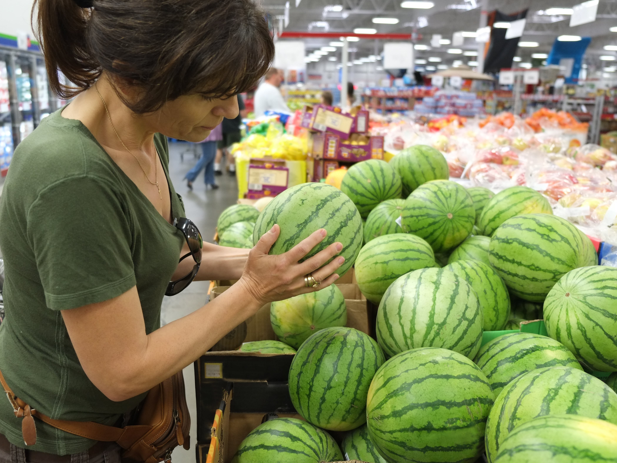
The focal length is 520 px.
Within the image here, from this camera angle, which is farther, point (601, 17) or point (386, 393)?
point (601, 17)

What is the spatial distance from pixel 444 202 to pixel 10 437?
1531 millimetres

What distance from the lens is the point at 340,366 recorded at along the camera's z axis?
132cm

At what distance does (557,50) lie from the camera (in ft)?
46.3

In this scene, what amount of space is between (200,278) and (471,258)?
3.19ft

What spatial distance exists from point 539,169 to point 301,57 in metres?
9.00

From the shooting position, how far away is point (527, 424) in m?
0.81

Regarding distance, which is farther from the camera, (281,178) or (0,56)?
(0,56)

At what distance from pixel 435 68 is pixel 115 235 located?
141 feet

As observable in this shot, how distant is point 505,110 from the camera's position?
16030mm

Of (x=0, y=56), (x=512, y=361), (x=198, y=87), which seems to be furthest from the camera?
(x=0, y=56)

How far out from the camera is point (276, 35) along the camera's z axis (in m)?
1.91

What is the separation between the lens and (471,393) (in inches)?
43.7

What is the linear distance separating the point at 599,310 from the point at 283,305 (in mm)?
909

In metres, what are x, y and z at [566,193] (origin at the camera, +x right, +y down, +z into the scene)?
(1.37, -0.20, 2.80)

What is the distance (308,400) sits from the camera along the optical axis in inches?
52.4

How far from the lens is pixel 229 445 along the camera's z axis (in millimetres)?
1489

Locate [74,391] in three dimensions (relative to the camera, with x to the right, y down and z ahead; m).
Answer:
(-0.51, 0.35, 1.12)

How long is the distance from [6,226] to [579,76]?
22680 millimetres

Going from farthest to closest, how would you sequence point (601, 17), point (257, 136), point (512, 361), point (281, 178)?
point (601, 17)
point (257, 136)
point (281, 178)
point (512, 361)

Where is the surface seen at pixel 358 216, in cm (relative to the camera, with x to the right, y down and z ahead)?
(13, -4, 139)

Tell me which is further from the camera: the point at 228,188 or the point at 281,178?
the point at 228,188

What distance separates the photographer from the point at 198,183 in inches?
389
